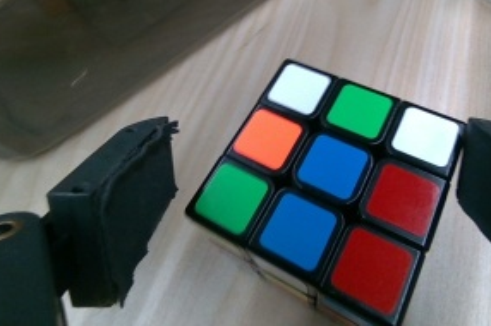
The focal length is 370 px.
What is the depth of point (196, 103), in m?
0.178
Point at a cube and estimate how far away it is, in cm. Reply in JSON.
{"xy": [323, 189], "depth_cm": 9.1}
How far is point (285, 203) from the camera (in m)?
0.091
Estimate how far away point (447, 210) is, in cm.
14.4
